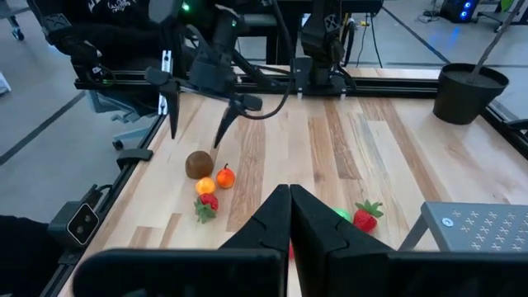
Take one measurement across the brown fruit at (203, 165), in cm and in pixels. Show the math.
Actual size ≈ 4.7 cm
Edge pixels: (185, 165), (213, 165)
Size in the image = 213 - 185 = 28 px
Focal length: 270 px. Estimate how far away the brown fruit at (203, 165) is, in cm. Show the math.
Distance from the camera = focal length * actual size / size in the image = 270 * 4.7 / 28 = 45.3 cm
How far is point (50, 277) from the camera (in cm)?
34.5
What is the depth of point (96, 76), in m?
0.698
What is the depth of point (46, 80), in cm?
261.7
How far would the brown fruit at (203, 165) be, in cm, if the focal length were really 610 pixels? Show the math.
Distance from the camera = focal length * actual size / size in the image = 610 * 4.7 / 28 = 102.4 cm
